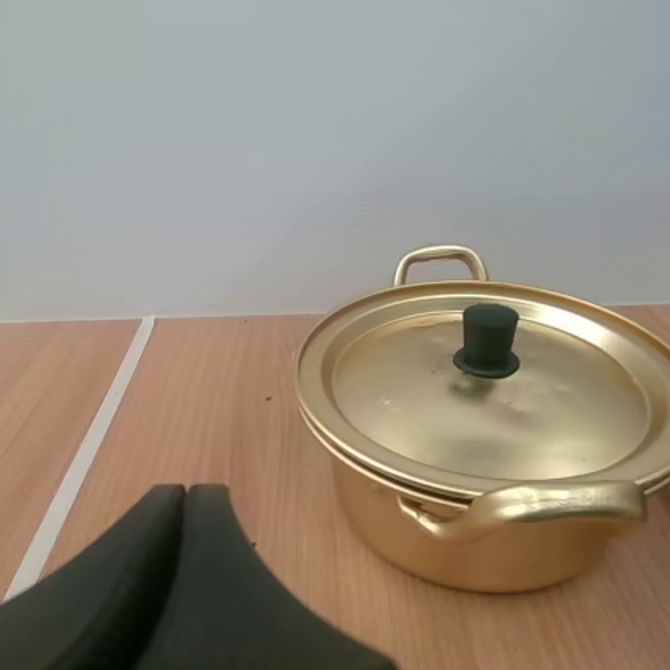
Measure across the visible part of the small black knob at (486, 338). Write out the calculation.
Physical size ≈ 3.1 cm
Edge pixels: (486, 304), (486, 377)
Size in the image = 377 - 304 = 73 px
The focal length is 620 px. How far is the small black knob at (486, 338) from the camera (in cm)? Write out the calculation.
Depth = focal length × physical size / size in the image = 620 × 3.1 / 73 = 26.3 cm
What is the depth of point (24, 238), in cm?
48.0
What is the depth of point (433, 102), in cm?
40.4
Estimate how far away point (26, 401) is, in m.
0.416
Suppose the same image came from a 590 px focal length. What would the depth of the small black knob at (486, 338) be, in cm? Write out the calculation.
Depth = focal length × physical size / size in the image = 590 × 3.1 / 73 = 25.1 cm
